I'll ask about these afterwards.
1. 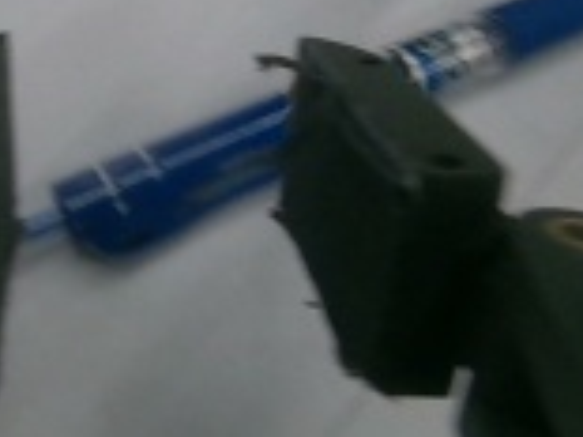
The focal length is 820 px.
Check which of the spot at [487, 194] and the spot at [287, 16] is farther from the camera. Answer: spot at [287, 16]
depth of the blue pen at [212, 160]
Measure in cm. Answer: 13
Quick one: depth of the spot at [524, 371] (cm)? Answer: 8
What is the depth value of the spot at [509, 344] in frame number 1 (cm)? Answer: 8
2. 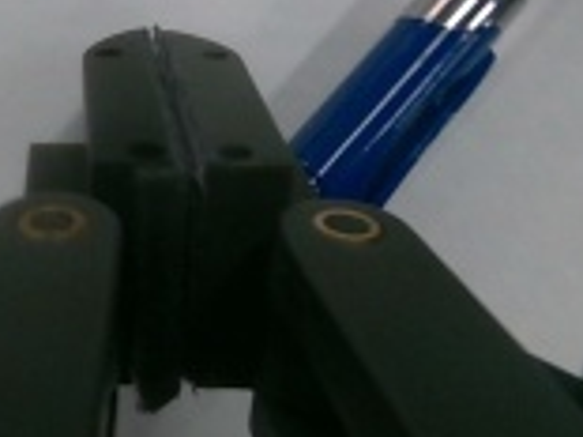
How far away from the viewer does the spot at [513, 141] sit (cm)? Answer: 12
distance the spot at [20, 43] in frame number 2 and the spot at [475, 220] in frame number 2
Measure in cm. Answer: 7
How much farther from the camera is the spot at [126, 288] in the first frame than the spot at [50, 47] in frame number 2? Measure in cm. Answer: 3
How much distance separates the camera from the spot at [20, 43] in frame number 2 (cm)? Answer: 10
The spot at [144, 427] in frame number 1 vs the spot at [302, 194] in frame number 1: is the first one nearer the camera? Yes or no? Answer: no
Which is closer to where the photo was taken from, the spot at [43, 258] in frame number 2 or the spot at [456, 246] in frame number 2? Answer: spot at [43, 258] in frame number 2
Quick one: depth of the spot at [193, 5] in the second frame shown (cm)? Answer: 11
